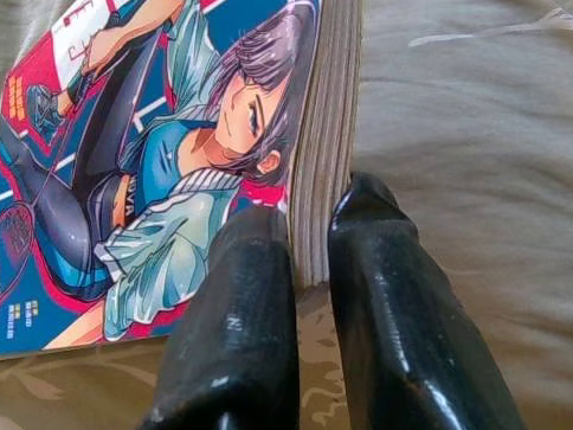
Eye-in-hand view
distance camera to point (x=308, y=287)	3.3 inches
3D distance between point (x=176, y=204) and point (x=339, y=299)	3.7 inches
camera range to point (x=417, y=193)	7.0 inches
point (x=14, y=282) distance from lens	8.2 inches
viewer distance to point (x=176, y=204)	6.2 inches
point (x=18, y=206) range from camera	8.7 inches
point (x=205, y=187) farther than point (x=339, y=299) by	2.9 inches
